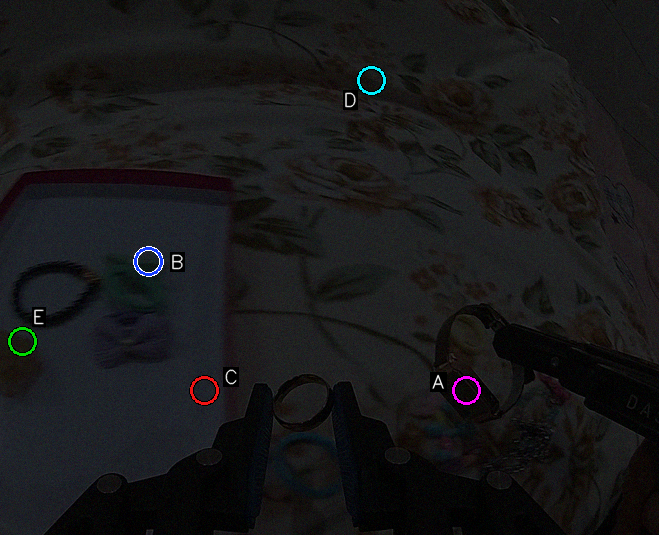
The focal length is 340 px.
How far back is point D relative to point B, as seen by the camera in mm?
325 mm

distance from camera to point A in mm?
139 mm

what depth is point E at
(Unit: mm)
129 mm

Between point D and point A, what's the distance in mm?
545 mm

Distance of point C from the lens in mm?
173 mm

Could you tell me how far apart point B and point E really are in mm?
101 mm

